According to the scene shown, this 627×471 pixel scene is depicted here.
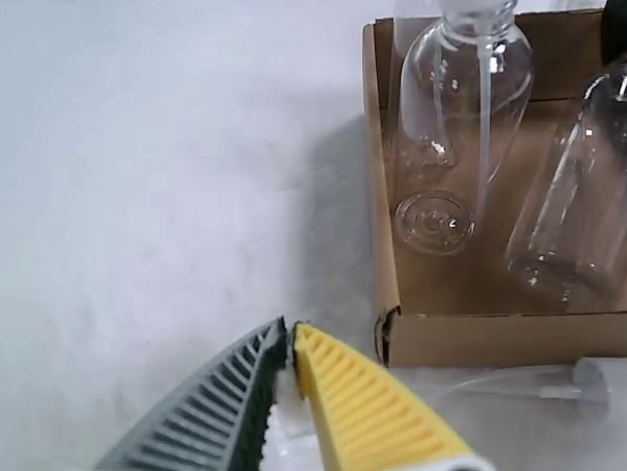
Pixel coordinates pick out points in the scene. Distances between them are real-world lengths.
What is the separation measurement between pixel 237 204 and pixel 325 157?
0.191 feet

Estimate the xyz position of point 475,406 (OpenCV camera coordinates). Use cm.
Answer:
(6.6, 6.9, 19.3)

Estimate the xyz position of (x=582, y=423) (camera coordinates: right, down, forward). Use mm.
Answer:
(106, 74, 187)

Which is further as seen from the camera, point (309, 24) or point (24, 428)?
point (309, 24)

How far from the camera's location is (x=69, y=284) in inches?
9.25

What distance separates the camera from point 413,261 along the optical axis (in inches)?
9.27

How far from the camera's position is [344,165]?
0.270 m

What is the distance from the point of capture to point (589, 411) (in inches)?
7.45

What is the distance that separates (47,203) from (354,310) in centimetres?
18.0

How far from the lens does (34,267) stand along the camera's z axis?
240 mm

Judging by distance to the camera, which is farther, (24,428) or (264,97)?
(264,97)

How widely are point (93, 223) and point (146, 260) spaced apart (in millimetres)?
40

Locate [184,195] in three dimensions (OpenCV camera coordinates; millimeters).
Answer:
(-72, -22, 262)

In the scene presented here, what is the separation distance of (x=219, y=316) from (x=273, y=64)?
17.8 centimetres

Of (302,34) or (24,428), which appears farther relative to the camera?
(302,34)

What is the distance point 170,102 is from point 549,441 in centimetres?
27.1

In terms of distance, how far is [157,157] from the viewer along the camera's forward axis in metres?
0.277

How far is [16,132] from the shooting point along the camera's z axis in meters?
0.291

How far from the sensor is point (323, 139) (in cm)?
28.0

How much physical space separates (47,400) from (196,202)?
0.118 metres

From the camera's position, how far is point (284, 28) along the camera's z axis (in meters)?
0.331
